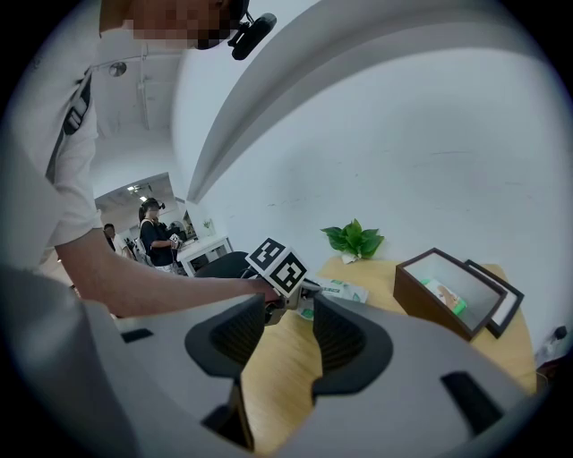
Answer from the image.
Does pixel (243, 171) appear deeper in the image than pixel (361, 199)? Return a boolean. true
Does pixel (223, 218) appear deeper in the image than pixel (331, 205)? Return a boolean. true
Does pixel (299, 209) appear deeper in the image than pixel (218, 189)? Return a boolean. false
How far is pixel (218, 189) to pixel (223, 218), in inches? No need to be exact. around 13 in
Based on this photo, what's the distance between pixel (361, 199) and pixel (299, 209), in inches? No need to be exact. around 11 in
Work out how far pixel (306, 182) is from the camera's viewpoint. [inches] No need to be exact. around 20 in
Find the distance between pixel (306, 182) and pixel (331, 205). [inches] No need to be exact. around 5 in
